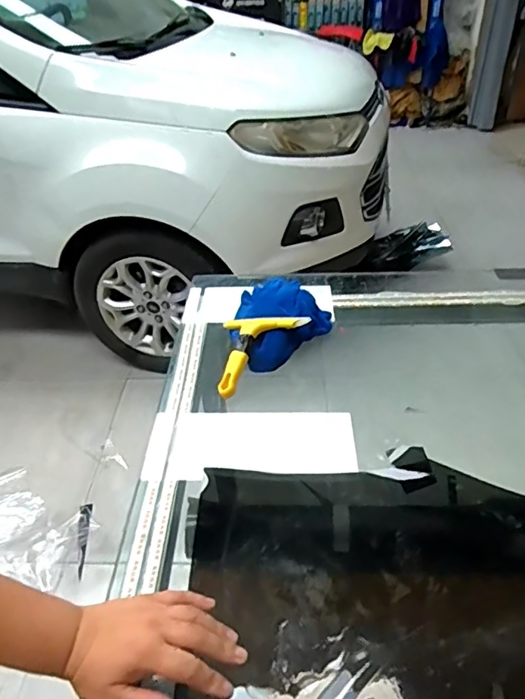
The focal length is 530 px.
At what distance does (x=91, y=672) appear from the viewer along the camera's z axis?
419 mm

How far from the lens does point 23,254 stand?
1.94m

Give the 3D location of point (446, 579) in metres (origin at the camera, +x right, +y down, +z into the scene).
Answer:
(0.300, 0.374, 0.875)

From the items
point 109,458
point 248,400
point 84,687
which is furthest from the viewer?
point 248,400

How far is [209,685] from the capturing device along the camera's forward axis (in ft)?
1.41

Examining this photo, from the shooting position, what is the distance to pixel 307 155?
1.70 metres

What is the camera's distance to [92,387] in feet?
6.75

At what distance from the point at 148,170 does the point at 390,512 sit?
1.22 m

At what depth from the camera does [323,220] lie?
69.62 inches

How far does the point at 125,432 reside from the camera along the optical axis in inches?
71.65

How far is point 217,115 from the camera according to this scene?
1.64 metres

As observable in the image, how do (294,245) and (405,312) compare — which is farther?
(294,245)

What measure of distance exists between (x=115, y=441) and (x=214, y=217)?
82.1cm

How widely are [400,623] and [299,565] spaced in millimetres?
180

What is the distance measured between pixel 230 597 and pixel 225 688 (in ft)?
1.48

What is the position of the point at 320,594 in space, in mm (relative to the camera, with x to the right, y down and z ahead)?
(95, 402, 878)

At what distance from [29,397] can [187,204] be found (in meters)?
1.00

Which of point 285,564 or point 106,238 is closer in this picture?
point 285,564

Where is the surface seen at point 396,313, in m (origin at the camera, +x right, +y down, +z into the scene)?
(0.223, -0.060, 0.883)

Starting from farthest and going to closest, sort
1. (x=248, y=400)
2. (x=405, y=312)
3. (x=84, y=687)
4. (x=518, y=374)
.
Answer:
(x=248, y=400), (x=518, y=374), (x=405, y=312), (x=84, y=687)

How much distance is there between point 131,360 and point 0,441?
0.56 meters

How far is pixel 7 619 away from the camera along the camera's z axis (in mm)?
395
